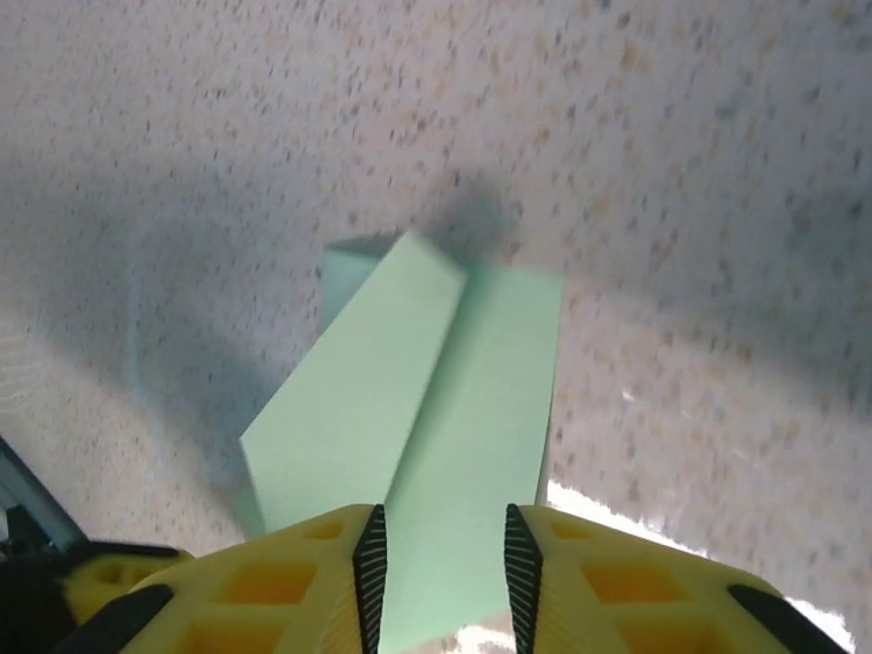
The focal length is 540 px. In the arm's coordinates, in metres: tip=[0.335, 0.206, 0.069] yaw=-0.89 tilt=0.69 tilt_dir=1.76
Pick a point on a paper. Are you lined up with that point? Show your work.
Paper: pixel (322, 448)
Going straight down, the gripper lands at: (583, 431)
Offset right in the image ≈ -0.083 m
Offset up in the image ≈ -0.018 m
Image right, in the arm's axes = (cos(yaw), sin(yaw)) = (cos(-0.89), sin(-0.89)) = (0.629, -0.777)
Image up, in the arm's axes = (-sin(yaw), cos(yaw)) = (0.777, 0.629)
Move = offset right * image right + offset up * image up = -0.083 * (0.629, -0.777) + (-0.018) * (0.777, 0.629) = (-0.066, 0.053) m
Goal = tip + move = (0.335, 0.206) + (-0.066, 0.053) = (0.269, 0.259) m
Distance to move = sqrt((-0.066)^2 + 0.053^2) = 0.085 m
Lined up (within 0.02 m)? 0.085 >= 0.02, so no
